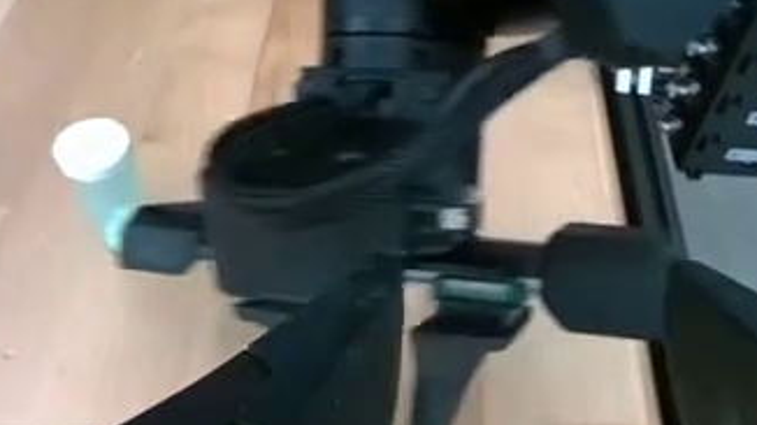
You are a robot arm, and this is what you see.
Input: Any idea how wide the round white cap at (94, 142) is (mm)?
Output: around 27 millimeters
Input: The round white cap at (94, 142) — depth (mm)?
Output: around 287 millimeters
